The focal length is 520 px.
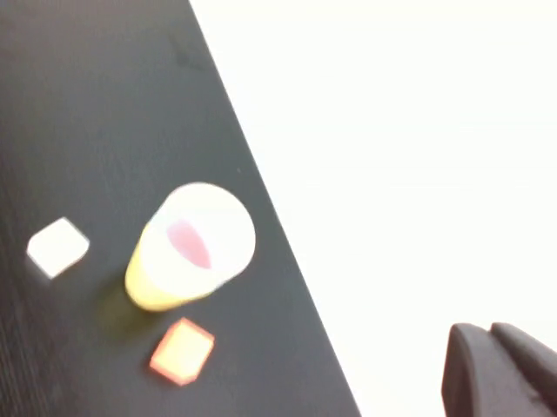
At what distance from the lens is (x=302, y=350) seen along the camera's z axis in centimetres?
58.9

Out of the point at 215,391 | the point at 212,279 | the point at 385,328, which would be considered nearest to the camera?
the point at 212,279

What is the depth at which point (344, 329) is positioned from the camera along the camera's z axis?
0.632 m

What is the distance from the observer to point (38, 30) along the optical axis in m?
0.581

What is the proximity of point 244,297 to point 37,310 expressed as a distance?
0.685 feet

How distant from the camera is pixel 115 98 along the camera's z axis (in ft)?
1.958

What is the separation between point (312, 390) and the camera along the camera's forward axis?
575 millimetres

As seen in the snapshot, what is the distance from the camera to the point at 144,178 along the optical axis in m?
0.573

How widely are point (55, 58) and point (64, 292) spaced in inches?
10.41

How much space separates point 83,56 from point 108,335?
317 mm

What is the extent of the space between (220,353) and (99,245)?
162 mm

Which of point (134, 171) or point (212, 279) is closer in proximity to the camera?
point (212, 279)

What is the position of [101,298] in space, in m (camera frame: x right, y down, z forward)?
(-0.159, 0.079, 0.496)

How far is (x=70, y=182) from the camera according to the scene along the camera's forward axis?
0.527m

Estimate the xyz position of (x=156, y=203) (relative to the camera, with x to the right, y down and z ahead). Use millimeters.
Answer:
(-124, -12, 567)

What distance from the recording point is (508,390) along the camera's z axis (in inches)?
3.39

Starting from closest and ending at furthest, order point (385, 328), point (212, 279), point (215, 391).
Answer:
point (212, 279), point (215, 391), point (385, 328)

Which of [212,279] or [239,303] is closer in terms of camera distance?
[212,279]

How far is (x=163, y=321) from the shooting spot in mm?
517

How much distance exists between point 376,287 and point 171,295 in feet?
1.005

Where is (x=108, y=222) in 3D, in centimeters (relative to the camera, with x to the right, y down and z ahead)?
(-16.4, 0.8, 53.0)

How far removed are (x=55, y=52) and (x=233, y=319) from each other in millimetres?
351
